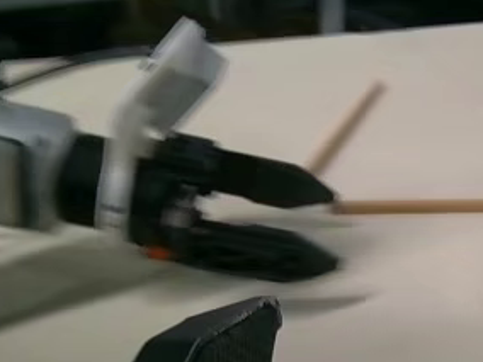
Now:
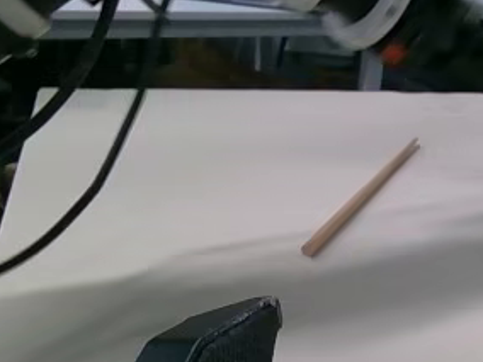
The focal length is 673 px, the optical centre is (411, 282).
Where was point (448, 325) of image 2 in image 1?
[422, 257]
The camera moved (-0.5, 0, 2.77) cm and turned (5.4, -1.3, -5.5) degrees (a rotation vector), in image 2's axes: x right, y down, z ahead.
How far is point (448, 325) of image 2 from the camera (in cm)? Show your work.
Same point in image 1: (422, 257)
Lens distortion: small
With the camera's turn undone = (422, 257) rotated by (-5.4, 1.3, 5.5) degrees = (437, 322)
Parallax in x = 437 - 448 = -11 px
Pixels from centre = 437 - 411 = 26 px
Depth = (focal length · move right - pixels from centre · move ahead) / parallax = (673 · (-0.5) - 26 · 2.77) / (-11) = (-336.5 - 72.02) / (-11) = -408.52 / (-11) = 37.1 cm
